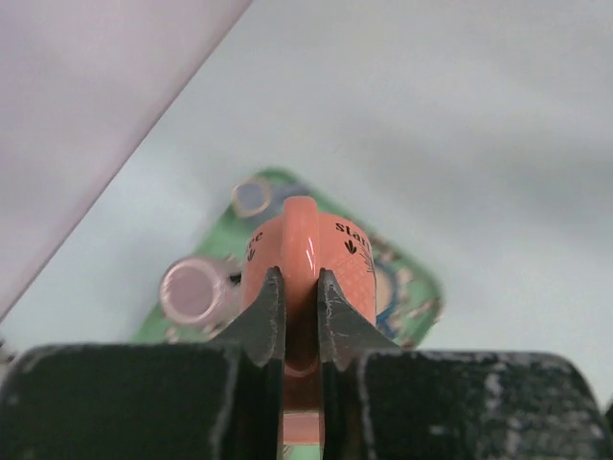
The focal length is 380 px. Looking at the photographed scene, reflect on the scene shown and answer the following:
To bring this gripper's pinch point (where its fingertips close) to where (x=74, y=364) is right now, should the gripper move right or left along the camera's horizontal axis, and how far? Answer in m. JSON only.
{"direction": "left", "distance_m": 0.020}

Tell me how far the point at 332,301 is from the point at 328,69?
1.629ft

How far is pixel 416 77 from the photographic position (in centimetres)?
51.6

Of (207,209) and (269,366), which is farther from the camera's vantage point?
(207,209)

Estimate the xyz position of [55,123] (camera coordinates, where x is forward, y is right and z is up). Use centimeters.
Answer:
(43.7, -30.1, 12.9)

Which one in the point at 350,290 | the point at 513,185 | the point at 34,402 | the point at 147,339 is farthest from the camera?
the point at 147,339

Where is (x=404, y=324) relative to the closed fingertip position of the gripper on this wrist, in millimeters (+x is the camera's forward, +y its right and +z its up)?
(327, 123, -99)

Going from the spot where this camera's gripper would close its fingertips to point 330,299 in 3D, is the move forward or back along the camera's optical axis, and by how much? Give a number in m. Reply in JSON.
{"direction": "back", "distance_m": 0.040}

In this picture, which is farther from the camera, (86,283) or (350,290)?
(86,283)

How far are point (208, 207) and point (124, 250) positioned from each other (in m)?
0.14

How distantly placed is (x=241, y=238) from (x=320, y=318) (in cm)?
43.0

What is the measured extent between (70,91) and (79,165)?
11.0cm

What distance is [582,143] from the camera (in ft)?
1.57

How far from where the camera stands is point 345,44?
53.5 cm

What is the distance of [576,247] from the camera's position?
46.4cm

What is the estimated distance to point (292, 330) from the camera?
0.12 metres

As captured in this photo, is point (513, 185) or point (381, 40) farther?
point (381, 40)

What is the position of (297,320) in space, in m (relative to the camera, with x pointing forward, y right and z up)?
(0.125, -0.004, -0.029)

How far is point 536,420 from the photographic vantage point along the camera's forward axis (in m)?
0.03

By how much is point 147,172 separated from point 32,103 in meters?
0.17

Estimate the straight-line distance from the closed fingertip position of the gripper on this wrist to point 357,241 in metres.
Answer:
0.04

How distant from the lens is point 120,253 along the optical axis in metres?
0.54

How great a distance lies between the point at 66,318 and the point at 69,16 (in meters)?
0.40

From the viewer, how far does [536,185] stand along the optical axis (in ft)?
1.57

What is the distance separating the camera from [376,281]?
487 millimetres

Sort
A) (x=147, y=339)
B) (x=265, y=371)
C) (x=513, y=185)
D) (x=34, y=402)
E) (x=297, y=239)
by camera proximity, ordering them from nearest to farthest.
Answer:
1. (x=34, y=402)
2. (x=265, y=371)
3. (x=297, y=239)
4. (x=513, y=185)
5. (x=147, y=339)

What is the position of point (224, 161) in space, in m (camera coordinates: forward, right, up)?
(0.538, -0.123, 0.103)
